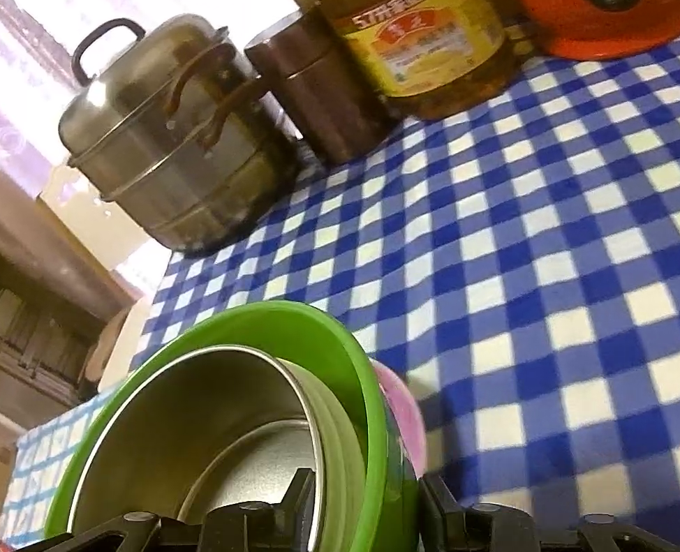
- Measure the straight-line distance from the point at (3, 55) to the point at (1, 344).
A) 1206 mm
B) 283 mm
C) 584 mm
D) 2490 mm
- A
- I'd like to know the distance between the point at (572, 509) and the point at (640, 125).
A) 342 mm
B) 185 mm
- A
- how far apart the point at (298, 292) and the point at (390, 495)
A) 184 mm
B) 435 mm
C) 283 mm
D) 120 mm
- B
